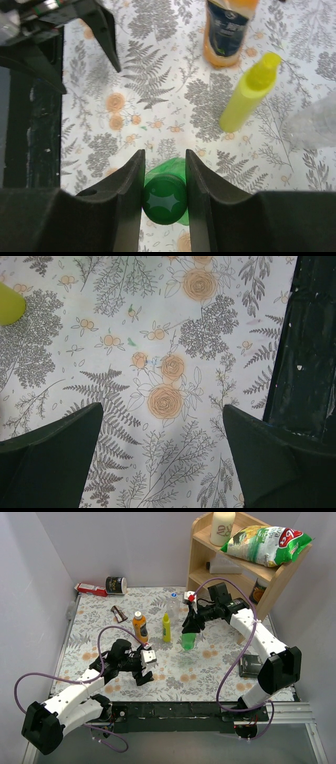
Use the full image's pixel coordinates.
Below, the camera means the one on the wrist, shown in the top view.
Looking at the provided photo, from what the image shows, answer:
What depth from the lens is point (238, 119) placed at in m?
0.278

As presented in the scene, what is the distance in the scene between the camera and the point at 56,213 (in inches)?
1.46

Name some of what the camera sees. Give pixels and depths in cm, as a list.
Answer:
- green cap [165,200]: 11.2 cm

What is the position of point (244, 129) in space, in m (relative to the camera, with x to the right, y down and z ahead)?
(0.133, 0.002, 0.360)

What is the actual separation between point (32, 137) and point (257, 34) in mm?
490

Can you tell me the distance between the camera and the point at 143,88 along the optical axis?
0.402m

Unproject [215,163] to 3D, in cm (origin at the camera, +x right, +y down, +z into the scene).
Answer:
(8.2, 6.2, 35.5)

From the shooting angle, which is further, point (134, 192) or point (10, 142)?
point (10, 142)

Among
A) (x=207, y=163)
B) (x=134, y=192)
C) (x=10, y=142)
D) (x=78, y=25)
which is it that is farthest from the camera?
(x=78, y=25)

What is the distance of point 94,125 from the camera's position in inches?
15.83

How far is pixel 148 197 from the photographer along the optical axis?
0.375ft

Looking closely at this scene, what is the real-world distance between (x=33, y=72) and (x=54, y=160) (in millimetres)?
198

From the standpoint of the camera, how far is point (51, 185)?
1.293 feet

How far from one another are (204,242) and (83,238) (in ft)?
0.155

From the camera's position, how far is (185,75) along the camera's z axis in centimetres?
39.6

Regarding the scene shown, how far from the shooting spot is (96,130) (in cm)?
39.9

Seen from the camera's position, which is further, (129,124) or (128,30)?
(128,30)

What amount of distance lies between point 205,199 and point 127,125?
33.2 centimetres
